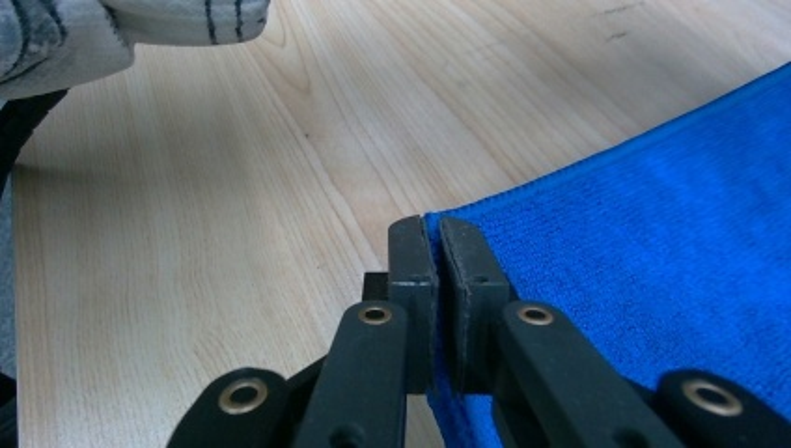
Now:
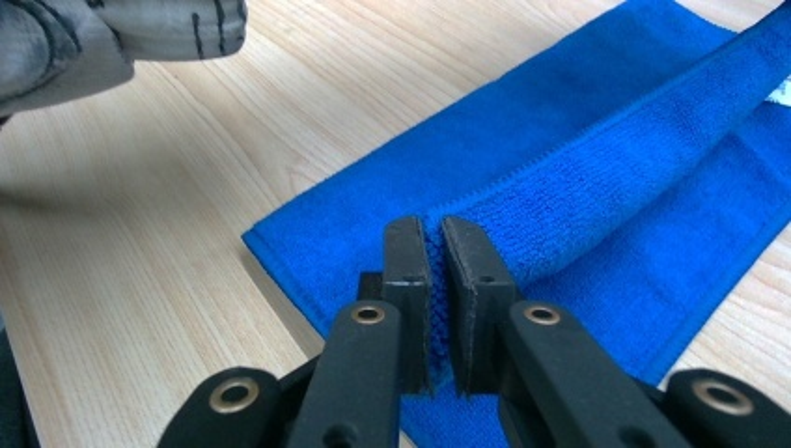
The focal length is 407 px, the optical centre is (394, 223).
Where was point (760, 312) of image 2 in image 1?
out of view
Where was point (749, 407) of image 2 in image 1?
on the gripper
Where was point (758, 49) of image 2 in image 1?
out of view
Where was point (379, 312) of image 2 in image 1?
on the gripper
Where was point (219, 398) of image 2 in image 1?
on the gripper
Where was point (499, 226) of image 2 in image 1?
moved
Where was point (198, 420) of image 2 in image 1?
on the gripper
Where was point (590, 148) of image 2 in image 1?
moved
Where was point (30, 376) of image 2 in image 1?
out of view
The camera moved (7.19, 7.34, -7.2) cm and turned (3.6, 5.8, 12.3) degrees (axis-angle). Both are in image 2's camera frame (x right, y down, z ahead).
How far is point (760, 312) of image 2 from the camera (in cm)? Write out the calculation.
In image 1: out of view, so can't triangulate
Estimated depth: about 15.7 cm
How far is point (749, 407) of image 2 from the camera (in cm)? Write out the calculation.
In image 1: it moves with the camera, so can't triangulate
Estimated depth: about 5.0 cm
